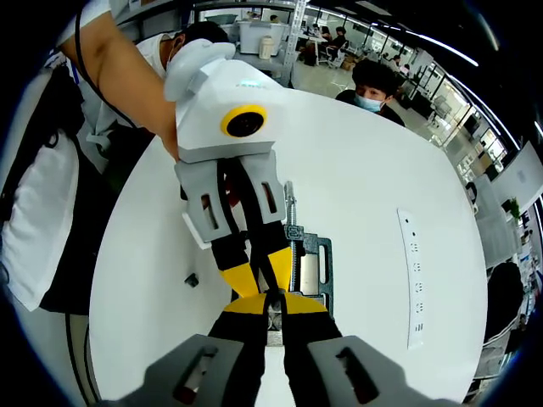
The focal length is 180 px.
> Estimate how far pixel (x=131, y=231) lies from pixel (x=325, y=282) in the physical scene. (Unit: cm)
~31.8 cm
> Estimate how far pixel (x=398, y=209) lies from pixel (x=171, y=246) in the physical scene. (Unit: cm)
~43.6 cm
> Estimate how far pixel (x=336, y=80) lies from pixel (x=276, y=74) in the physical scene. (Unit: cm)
~207.9 cm
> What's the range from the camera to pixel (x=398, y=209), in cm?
~32.5 cm
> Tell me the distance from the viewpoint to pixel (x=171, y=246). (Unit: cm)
~23.0 cm
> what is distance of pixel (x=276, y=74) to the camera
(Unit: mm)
~1290 mm
